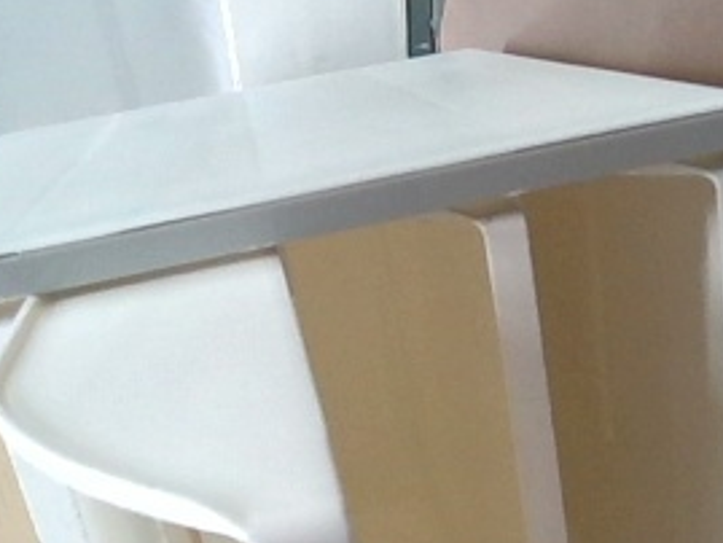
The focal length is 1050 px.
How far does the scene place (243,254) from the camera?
270 mm

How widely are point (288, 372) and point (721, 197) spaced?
0.156 m

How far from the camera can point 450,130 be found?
0.313 m

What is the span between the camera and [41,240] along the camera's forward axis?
0.862 ft

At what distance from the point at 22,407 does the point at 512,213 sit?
5.45 inches

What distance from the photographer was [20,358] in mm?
222

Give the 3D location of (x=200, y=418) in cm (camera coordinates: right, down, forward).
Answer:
(-2.7, 2.5, 17.5)

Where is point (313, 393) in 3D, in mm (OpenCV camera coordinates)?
(-8, 21, 175)

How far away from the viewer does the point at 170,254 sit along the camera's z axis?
263mm

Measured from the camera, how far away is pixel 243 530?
0.455 feet

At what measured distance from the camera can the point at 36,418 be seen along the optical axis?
187 millimetres

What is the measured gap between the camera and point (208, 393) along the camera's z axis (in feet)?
0.607

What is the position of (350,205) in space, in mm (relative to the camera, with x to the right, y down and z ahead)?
(-2, -16, 264)

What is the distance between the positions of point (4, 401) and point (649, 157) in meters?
0.170

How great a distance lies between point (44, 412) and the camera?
0.623 ft
